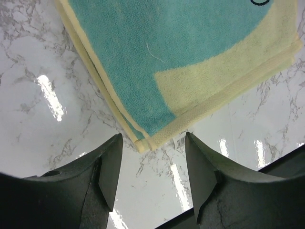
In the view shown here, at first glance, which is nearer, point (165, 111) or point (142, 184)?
point (165, 111)

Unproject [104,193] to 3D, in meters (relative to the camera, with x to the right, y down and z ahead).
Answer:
(-0.026, 0.041, 0.097)

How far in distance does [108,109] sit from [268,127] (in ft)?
0.767

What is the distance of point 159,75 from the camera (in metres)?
0.189

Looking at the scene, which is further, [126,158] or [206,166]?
[126,158]

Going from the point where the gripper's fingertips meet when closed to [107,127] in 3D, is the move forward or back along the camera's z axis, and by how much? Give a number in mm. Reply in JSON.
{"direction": "forward", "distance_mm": 44}

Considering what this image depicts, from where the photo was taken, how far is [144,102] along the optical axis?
19.3 cm

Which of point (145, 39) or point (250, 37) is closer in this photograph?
point (145, 39)

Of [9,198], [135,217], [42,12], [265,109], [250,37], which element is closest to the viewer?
[9,198]

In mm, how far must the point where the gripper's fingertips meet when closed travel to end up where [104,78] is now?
72

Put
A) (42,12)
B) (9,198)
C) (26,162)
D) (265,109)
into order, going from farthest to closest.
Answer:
(265,109), (26,162), (42,12), (9,198)

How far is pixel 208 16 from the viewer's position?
0.621 ft

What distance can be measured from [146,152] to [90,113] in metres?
0.077

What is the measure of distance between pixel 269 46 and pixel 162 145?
7.04 inches

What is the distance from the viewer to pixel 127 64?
176 millimetres

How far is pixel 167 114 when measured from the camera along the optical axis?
0.203m

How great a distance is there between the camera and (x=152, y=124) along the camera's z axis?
7.76 inches

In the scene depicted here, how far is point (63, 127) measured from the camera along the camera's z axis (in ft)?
0.585

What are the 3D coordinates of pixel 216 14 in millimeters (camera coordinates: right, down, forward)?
(63, -104, 191)

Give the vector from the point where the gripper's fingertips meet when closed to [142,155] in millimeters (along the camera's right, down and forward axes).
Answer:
(-13, 28, 67)

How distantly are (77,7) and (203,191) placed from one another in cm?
16.4

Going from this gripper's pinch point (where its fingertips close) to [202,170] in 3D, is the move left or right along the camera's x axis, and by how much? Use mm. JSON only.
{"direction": "right", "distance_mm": 26}

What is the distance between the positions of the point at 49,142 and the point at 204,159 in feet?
0.496

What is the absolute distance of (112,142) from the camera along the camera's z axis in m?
0.122

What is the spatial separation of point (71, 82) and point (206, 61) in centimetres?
13.9

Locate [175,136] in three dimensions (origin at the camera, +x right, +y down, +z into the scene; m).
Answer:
(0.024, 0.026, 0.224)

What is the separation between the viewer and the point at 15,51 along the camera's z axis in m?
0.150
